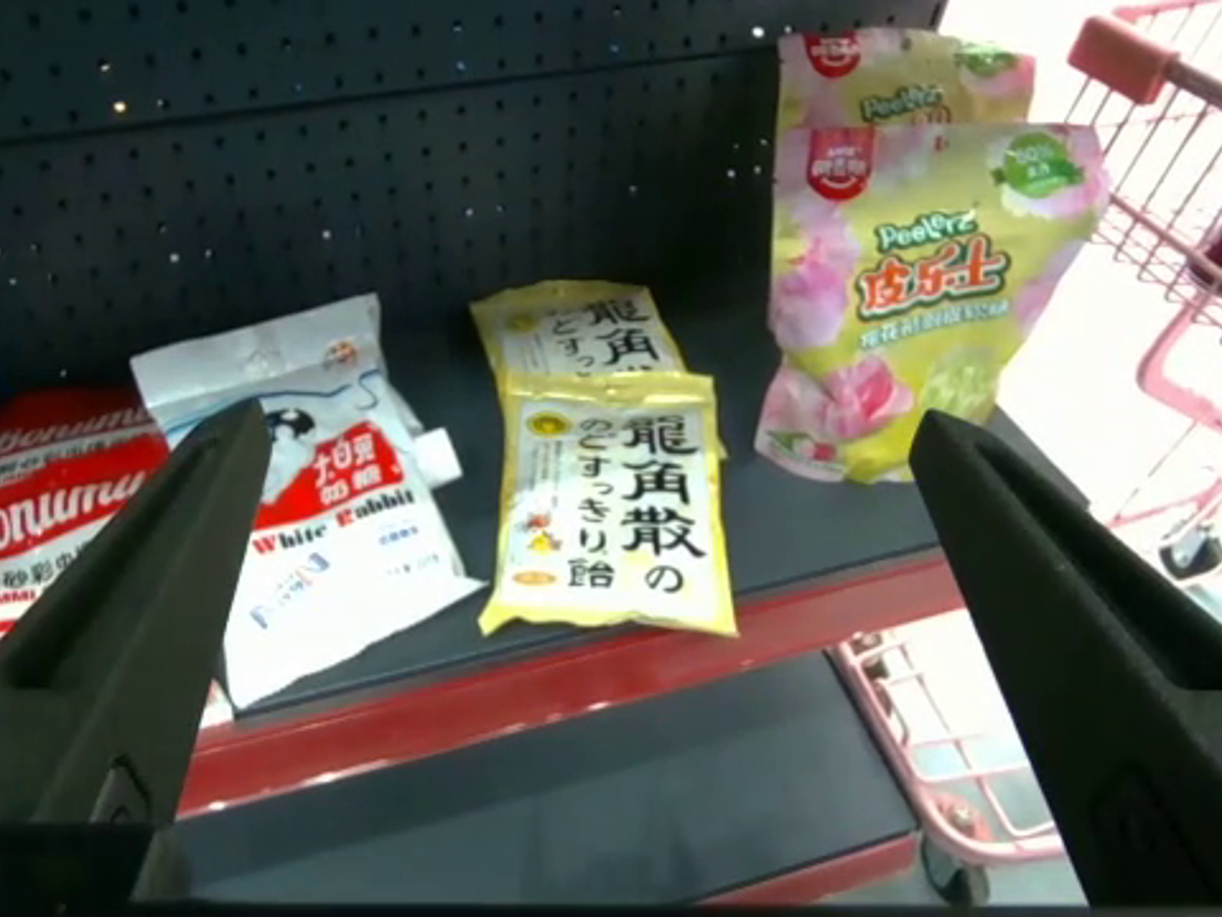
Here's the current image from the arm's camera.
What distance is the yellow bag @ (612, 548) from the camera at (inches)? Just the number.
17.7

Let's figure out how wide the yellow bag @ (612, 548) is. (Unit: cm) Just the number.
12.2

